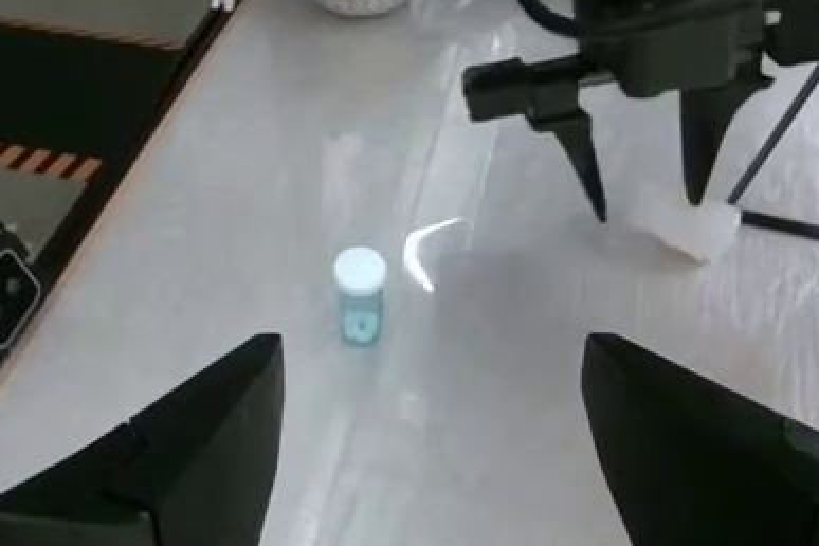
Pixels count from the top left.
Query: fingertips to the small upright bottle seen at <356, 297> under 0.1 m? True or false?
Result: false
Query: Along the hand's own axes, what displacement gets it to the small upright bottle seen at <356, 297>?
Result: left 0.027 m, down 0.087 m and forward 0.227 m
